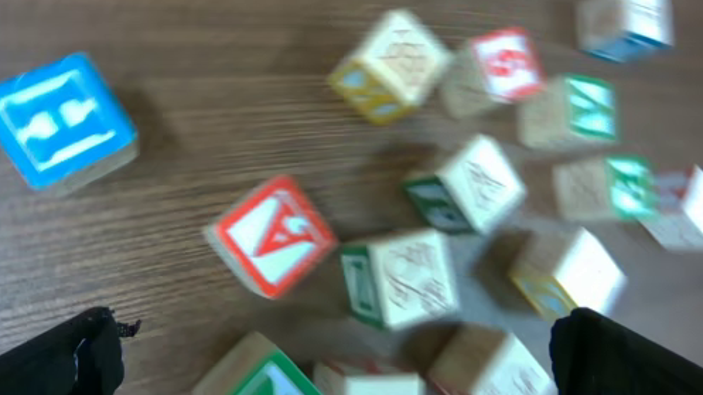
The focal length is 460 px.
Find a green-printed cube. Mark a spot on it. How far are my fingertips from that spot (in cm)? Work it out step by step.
Where the fingertips would meet: at (341, 332), depth ≈ 9.5 cm
Green-printed cube: at (603, 184), depth ≈ 21.8 cm
Ahead = object depth - fingertip depth = 21.8 - 9.5 = 12.3 cm
Right of the fingertips ≈ 12.4 cm
Down from the fingertips ≈ -2.7 cm
Straight-line distance = sqrt(ahead^2 + right^2 + down^2) = sqrt(12.3^2 + 12.4^2 + (-2.7)^2) = 17.7 cm
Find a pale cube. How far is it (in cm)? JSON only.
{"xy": [690, 225], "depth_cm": 23.7}
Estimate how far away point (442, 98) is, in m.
0.223
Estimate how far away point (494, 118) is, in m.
0.233
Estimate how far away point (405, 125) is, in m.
0.213
